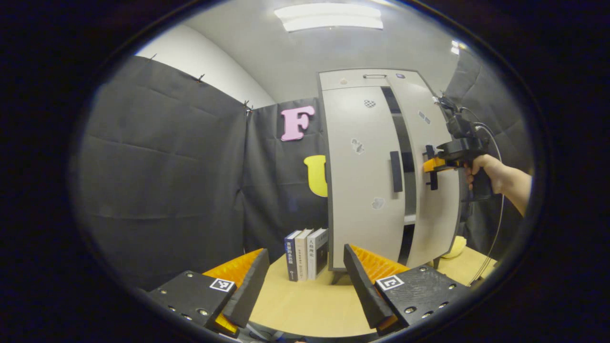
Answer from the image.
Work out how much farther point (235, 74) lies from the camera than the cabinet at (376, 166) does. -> Approximately 1.28 m.
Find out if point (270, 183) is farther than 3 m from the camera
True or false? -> False.
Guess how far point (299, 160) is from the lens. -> Approximately 1.26 m.
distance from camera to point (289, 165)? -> Approximately 1.27 m.
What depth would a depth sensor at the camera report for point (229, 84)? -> Approximately 1.71 m.
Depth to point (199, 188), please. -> Approximately 0.82 m.
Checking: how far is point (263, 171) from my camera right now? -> Approximately 1.27 m.
